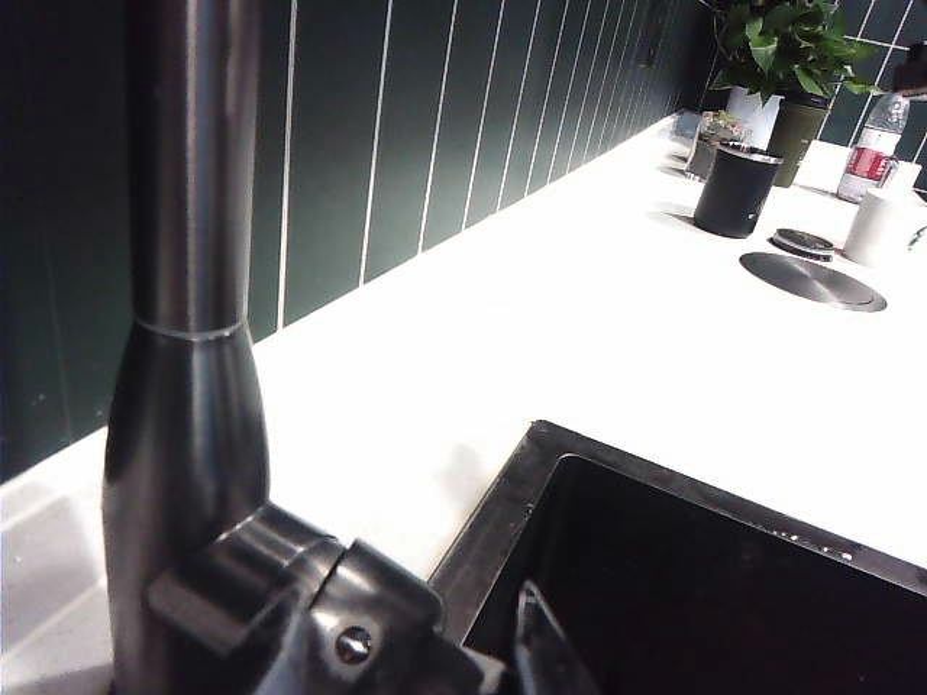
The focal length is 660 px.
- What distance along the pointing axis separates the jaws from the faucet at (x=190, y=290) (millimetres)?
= 62
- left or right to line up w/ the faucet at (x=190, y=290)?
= left
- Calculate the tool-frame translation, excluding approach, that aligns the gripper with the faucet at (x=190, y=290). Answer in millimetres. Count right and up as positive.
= [-51, 23]
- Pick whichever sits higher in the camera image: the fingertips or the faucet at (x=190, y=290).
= the faucet at (x=190, y=290)
